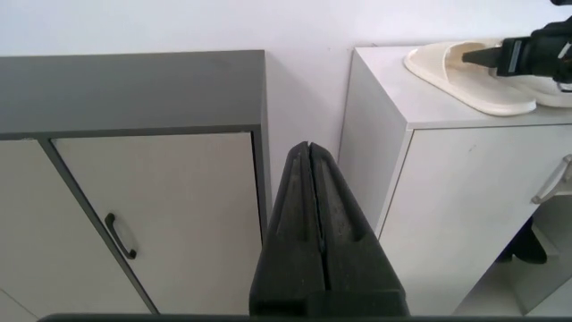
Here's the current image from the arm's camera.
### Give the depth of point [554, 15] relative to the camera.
About 53.7 cm.

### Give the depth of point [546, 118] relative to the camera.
About 34.3 cm.

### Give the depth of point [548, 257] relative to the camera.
About 69.0 cm.

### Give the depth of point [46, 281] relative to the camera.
About 55.3 cm.

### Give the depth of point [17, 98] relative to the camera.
About 41.1 cm.

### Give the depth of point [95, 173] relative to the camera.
About 37.7 cm.

